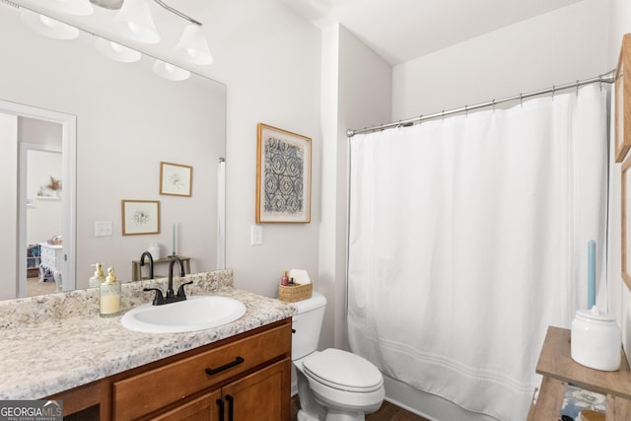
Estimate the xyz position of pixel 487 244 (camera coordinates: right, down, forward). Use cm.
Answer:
(92, 18, 171)

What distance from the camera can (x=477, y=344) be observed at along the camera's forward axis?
174 centimetres

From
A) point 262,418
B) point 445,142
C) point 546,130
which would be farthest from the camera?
point 445,142

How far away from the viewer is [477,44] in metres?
2.32

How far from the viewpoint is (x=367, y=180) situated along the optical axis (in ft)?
7.23

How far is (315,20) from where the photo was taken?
86.2 inches

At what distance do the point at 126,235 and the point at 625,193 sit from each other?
1821mm

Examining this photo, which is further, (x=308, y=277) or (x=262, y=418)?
(x=308, y=277)

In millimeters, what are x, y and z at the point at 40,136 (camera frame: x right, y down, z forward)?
(-1014, -273, 1178)

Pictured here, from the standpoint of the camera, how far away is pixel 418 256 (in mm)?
1954

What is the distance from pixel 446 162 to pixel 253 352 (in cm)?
144

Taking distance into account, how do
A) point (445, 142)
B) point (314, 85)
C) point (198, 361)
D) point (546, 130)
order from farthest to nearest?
point (314, 85) → point (445, 142) → point (546, 130) → point (198, 361)

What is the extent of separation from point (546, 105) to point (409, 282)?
1.18 metres

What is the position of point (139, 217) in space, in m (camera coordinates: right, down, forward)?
(-0.78, 0.03, 1.42)

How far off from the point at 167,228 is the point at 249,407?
86cm

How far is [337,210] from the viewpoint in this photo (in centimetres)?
223

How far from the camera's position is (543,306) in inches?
60.9

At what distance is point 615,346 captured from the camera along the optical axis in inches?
35.2

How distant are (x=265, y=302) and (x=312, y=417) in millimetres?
808

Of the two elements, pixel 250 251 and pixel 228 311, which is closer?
pixel 228 311

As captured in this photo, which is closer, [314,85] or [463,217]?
[463,217]

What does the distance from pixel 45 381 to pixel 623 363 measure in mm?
1562

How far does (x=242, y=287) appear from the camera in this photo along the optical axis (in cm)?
184
